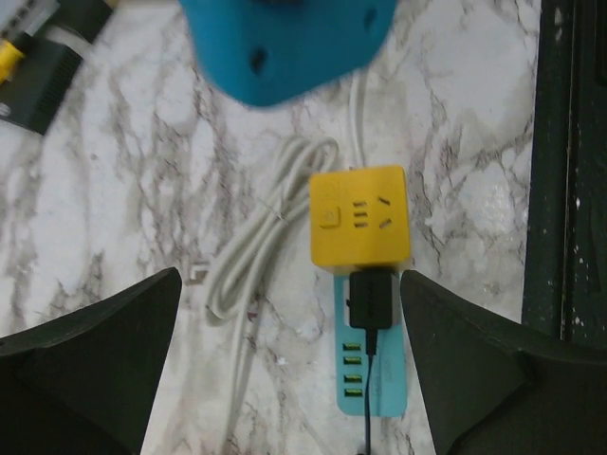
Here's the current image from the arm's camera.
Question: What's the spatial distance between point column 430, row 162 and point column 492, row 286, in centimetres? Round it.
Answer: Roughly 11 centimetres.

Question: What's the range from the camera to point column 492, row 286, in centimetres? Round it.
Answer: 29 centimetres from the camera.

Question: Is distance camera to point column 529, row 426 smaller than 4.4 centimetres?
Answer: Nope

